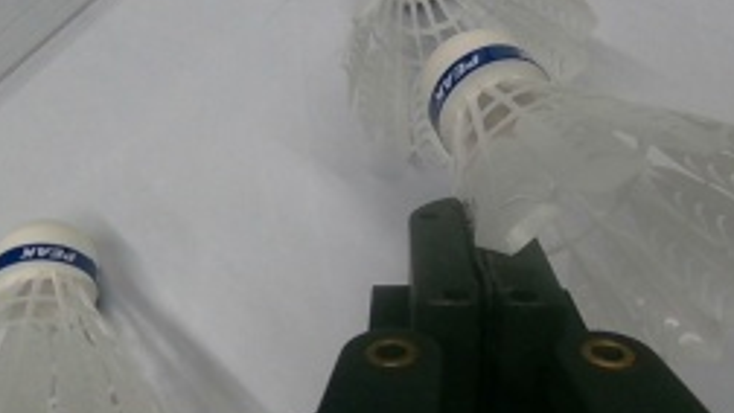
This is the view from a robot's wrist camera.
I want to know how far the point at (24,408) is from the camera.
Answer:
11.7 cm.
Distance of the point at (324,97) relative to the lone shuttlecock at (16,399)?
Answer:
11.7 cm.
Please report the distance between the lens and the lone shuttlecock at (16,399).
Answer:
11.7 cm.
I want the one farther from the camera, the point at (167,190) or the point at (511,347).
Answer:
The point at (167,190).
